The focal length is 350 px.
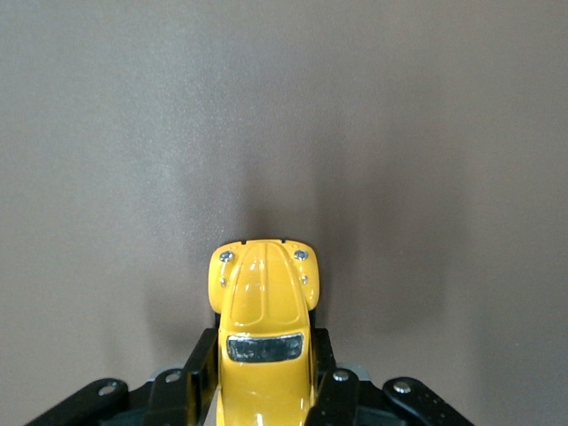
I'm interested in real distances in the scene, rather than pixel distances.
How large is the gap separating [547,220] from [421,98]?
0.086 m

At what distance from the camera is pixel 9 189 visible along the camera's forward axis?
0.482 ft

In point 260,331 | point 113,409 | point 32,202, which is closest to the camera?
point 113,409

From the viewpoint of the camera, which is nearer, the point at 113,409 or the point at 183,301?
the point at 113,409

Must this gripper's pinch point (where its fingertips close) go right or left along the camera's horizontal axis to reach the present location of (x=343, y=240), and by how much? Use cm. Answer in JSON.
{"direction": "right", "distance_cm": 3.7}

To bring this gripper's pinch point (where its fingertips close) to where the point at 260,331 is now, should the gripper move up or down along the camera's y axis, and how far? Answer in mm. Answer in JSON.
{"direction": "up", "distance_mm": 20}

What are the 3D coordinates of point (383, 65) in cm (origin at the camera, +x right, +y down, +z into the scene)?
(4.3, -6.7, 15.1)

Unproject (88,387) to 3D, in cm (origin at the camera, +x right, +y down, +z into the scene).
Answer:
(-6.3, 5.4, 10.9)

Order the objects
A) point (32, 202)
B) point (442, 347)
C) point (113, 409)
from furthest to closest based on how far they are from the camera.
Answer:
point (442, 347)
point (32, 202)
point (113, 409)

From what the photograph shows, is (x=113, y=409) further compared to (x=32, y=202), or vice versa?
(x=32, y=202)

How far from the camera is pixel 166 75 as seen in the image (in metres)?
0.146

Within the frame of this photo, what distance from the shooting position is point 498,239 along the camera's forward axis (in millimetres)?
164

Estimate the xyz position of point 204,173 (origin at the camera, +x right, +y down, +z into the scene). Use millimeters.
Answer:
(-36, -19, 151)

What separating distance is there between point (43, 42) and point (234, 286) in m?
0.127

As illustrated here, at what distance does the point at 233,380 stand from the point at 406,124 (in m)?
0.129

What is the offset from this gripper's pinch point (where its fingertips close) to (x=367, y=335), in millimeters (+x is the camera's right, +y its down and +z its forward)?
(49, -5, 1)

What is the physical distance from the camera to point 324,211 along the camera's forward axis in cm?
15.7

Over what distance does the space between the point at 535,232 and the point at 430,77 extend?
0.090 meters

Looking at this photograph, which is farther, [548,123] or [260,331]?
[548,123]

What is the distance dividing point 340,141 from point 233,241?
6.6 cm

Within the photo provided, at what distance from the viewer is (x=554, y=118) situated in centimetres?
15.9

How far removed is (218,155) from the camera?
0.151 m

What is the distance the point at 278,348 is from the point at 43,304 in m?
0.110

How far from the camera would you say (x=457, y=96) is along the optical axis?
155 mm

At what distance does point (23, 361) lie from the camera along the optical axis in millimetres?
156

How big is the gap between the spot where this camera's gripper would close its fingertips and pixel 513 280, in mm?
125

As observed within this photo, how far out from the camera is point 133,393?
0.115 meters
